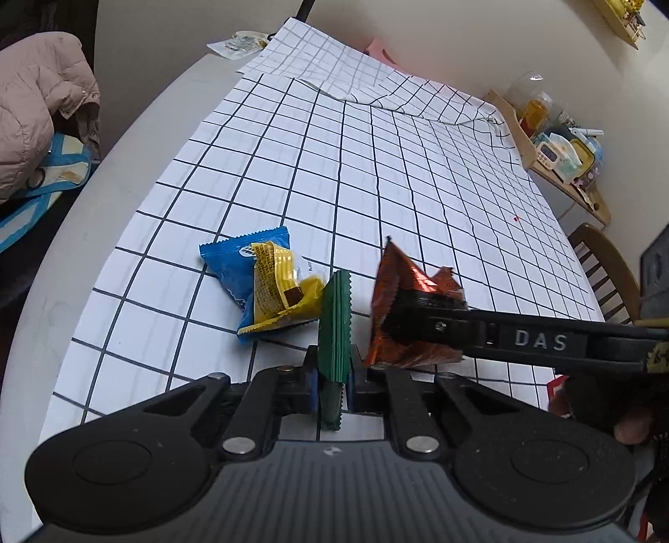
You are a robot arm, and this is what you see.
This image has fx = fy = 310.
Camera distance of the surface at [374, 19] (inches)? About 25.3 inches.
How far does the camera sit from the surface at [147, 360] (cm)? Looks like 16.4 centimeters.
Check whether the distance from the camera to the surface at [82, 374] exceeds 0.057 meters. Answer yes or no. Yes.
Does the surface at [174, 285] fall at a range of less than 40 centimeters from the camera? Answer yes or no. Yes.
